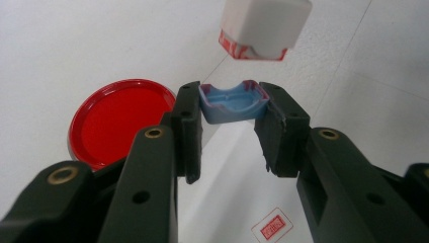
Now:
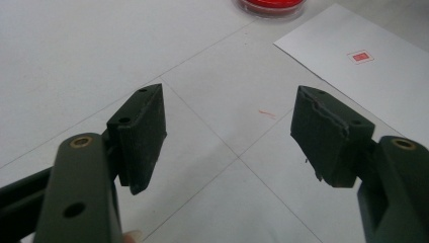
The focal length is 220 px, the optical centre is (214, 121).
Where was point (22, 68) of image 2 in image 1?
out of view
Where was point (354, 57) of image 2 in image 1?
[263, 229]
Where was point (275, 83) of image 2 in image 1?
out of view
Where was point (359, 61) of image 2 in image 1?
[272, 236]
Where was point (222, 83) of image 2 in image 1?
out of view
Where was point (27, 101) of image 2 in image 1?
out of view
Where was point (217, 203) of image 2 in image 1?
out of view
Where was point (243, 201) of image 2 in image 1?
out of view
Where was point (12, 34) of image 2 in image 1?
out of view
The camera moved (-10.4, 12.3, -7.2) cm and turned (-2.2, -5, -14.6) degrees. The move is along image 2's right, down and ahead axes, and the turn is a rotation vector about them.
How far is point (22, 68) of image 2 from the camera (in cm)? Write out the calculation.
Same point in image 1: out of view, so can't triangulate
Estimated depth ≈ 17.6 cm
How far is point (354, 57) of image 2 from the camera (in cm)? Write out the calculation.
Same point in image 1: (263, 229)
Lens distortion: small
Corrected for the turn = (263, 229) rotated by (2.2, 5, 14.6) degrees = (254, 232)
Parallax in y = 232 - 57 = 175 px
Pixels from centre = 232 - 121 = 111 px
Depth = (focal length × move down - pixels from centre × move ahead) / parallax = (220 × 12.3 - 111 × (-7.2)) / 175 = (2706 - (-799.2)) / 175 = 3505.2 / 175 = 20.0 cm
